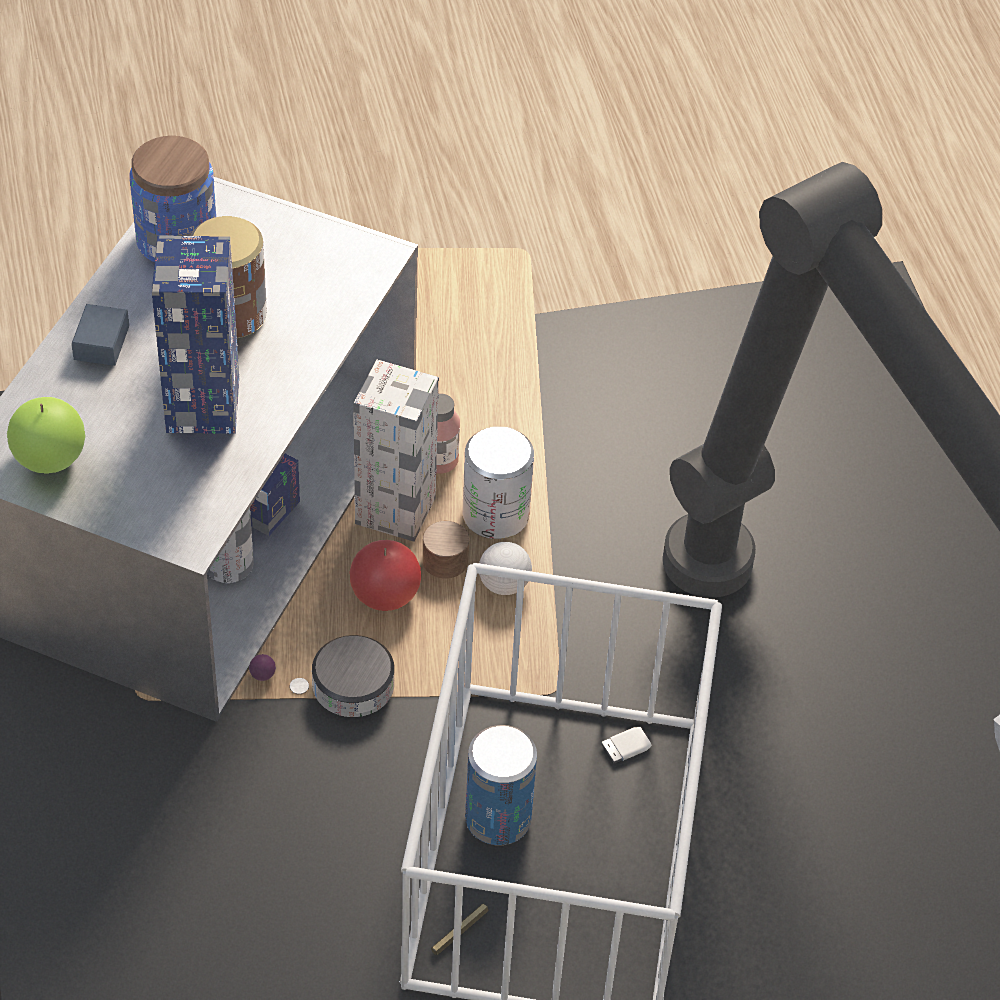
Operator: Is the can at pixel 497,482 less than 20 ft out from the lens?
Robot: yes
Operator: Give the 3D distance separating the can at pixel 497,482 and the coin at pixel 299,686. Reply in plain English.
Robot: Roughly 1.0 ft in a straight line.
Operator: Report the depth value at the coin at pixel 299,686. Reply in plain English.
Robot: About 8.3 ft from the camera.
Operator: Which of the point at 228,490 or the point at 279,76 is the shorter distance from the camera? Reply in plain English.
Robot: The nearer one is the point at 228,490.
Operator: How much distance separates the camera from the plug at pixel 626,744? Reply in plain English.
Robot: The camera is 8.2 ft from the plug at pixel 626,744.
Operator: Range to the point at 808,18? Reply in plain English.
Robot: Maybe 15.1 ft.
